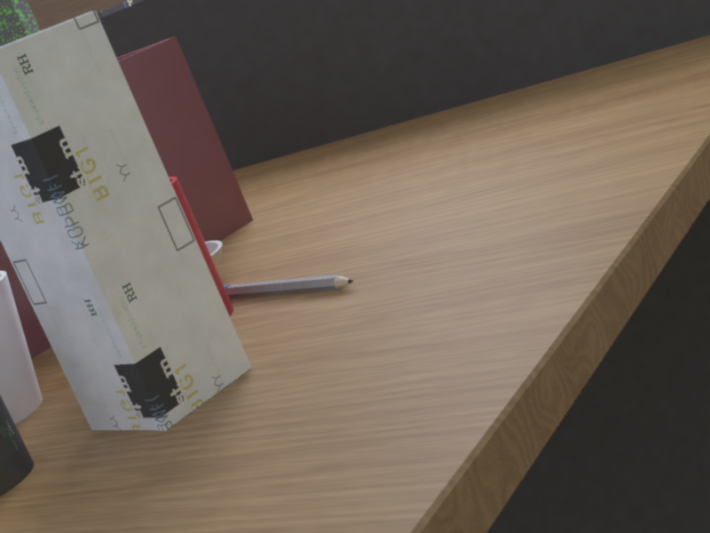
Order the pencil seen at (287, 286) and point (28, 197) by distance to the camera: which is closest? point (28, 197)
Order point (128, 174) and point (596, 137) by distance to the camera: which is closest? point (128, 174)
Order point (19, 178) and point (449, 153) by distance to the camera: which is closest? point (19, 178)
